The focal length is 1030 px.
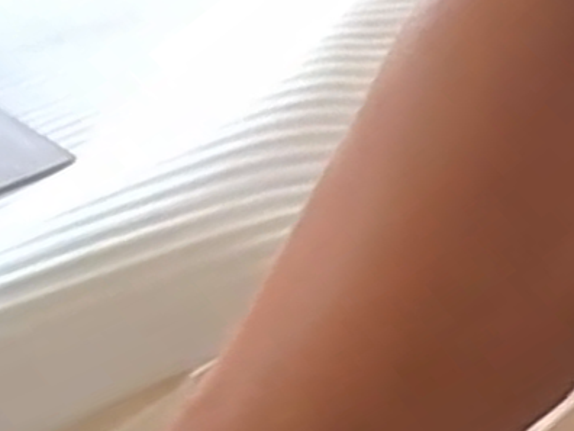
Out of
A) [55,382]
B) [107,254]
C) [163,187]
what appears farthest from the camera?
[163,187]

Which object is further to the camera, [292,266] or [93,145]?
[93,145]

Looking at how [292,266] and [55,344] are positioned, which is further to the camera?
[55,344]

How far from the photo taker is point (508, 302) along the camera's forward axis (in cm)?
26.4

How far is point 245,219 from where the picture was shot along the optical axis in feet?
2.216

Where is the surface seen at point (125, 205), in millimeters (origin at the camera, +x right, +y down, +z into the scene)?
(-102, -6, 649)

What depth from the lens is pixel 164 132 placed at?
111.5 centimetres

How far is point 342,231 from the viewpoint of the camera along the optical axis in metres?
0.275

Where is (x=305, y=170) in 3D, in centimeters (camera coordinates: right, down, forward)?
(1.3, -3.2, 74.5)

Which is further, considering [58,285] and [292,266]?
[58,285]

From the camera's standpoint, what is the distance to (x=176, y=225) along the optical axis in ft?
2.112

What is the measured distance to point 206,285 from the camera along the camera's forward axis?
0.624 metres

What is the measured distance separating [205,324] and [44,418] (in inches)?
4.57

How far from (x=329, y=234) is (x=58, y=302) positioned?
322 millimetres

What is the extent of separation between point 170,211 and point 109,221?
1.66 inches

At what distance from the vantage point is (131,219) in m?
0.637

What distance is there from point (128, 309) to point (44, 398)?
0.244ft

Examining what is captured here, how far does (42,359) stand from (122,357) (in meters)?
0.047

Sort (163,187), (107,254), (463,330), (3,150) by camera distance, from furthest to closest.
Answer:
(3,150)
(163,187)
(107,254)
(463,330)

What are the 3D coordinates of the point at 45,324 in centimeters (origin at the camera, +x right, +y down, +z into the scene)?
(-13.2, 5.9, 55.7)

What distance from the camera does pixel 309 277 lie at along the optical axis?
283 millimetres

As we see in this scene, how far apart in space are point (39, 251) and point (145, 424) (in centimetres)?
12.3

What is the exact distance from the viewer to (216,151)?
0.717 m
